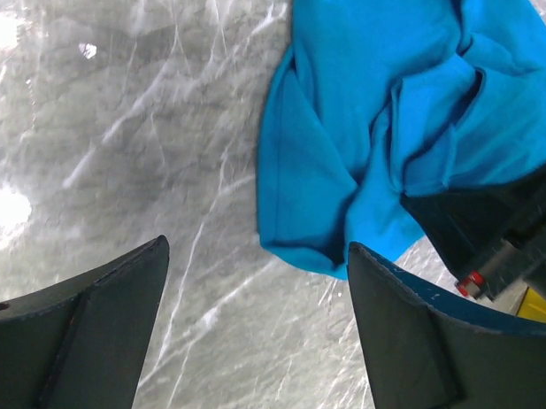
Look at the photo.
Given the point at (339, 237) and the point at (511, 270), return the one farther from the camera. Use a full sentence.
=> Of the point at (339, 237) and the point at (511, 270), the one sitting further away is the point at (339, 237).
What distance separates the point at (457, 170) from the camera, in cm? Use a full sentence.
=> The photo places the point at (457, 170) at a depth of 28.4 centimeters.
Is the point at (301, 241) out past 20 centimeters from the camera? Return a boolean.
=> True
